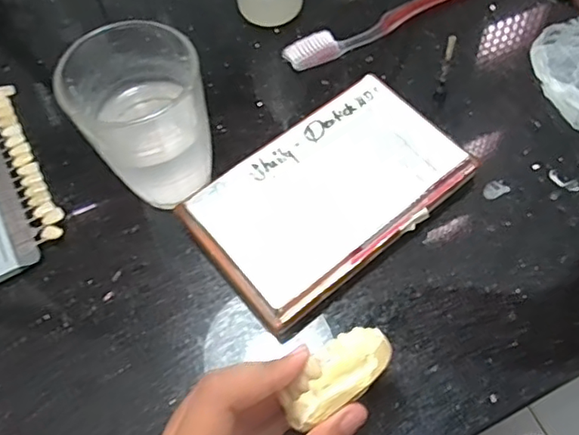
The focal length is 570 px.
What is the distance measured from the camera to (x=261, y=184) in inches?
12.93

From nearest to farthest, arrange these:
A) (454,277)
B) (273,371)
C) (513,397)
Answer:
(273,371) → (513,397) → (454,277)

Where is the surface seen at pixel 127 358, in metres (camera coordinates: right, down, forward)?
(-0.084, 0.074, 0.306)

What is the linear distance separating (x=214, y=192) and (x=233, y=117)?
7.3 centimetres

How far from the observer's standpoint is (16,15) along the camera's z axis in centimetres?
56.6

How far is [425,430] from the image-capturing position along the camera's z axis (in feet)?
0.904

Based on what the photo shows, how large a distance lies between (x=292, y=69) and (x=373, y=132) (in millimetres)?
88

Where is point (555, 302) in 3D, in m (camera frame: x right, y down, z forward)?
(0.144, 0.046, 0.301)

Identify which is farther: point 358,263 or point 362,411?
point 358,263

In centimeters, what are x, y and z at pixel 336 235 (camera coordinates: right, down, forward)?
(2.6, 1.0, 31.1)

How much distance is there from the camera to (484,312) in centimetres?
30.3

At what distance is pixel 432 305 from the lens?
1.007ft

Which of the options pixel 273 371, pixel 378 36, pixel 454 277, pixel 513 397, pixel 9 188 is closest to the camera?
pixel 273 371

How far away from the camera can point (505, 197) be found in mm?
334

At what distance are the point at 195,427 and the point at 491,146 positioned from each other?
24.4cm

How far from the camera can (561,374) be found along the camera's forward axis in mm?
285

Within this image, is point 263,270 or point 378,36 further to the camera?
point 378,36

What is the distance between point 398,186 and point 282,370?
0.138m

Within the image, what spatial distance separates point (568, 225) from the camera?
32.3cm

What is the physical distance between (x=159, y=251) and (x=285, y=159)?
90 millimetres

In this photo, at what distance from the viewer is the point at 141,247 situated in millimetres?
338

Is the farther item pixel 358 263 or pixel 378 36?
pixel 378 36

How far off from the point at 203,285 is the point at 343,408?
12.0 centimetres
